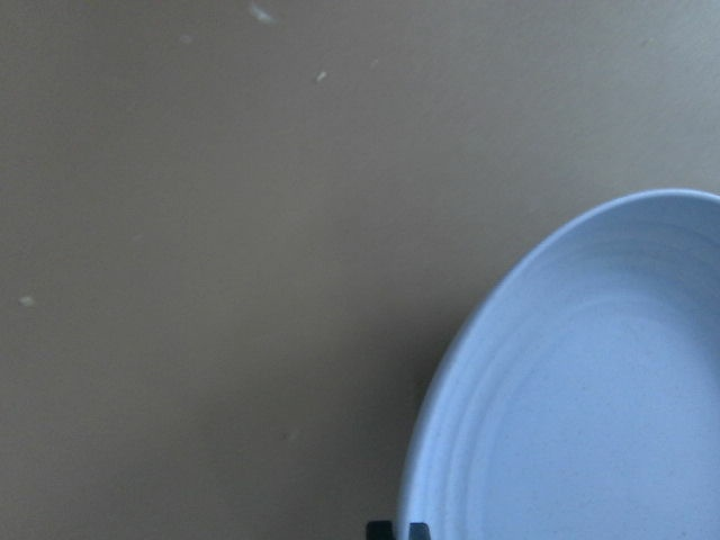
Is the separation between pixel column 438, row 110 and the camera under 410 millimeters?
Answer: yes
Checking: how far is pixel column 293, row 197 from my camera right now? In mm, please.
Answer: 181
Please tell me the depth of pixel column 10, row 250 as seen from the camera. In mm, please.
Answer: 160
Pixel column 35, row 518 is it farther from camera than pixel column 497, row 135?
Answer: no
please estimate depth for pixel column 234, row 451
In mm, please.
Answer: 176
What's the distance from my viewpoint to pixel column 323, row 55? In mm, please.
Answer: 184
